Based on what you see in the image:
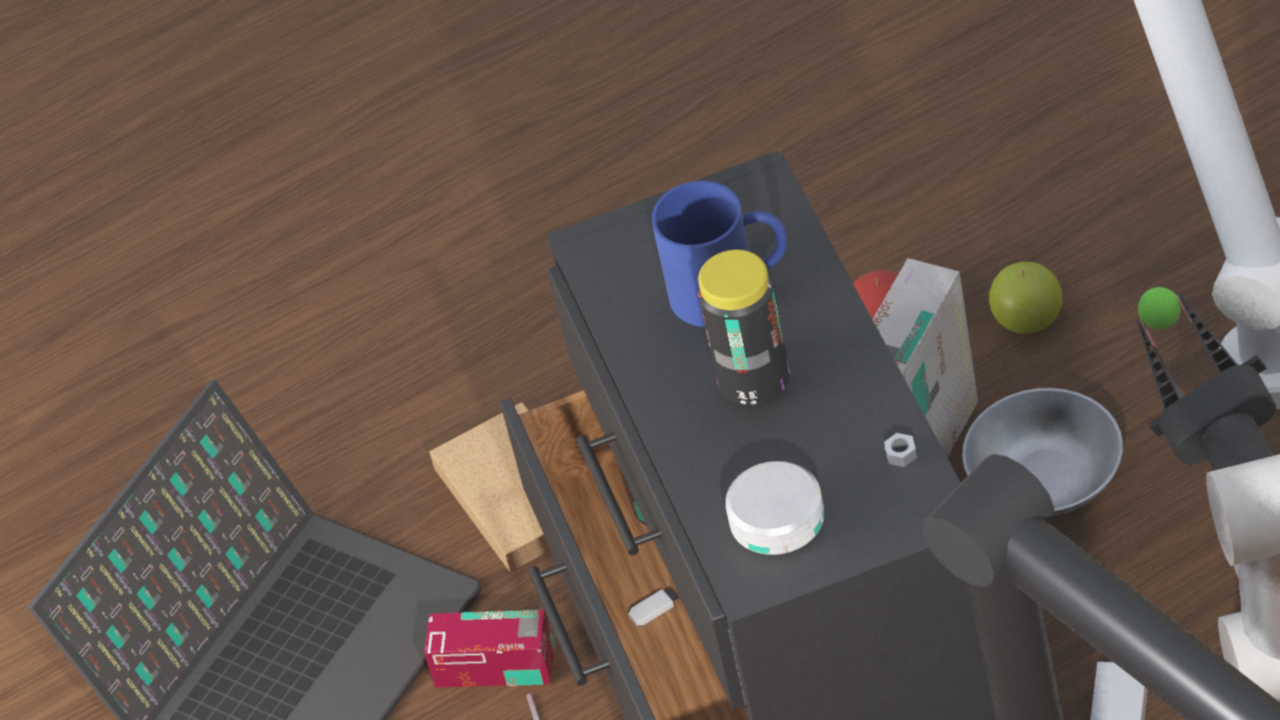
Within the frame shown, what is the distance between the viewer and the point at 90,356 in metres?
4.799

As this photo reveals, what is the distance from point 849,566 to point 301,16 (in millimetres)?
1523

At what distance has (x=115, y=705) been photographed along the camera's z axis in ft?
14.440

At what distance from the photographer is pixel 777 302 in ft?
13.264

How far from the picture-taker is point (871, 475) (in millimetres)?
3890

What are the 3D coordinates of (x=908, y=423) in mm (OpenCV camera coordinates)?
(243, 58, 3923)

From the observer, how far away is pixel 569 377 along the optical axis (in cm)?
467.2

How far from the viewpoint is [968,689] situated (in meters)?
3.994

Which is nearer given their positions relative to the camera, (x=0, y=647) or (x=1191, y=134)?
(x=1191, y=134)

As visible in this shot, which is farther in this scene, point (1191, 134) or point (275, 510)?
point (275, 510)

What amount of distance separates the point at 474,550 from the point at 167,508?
328 millimetres

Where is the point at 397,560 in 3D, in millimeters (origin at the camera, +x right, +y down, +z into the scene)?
(-254, 210, 4527)

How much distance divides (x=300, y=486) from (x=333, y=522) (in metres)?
0.075

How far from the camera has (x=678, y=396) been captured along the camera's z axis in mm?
3986

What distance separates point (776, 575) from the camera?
3.833 metres

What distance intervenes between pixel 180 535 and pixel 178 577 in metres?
0.043

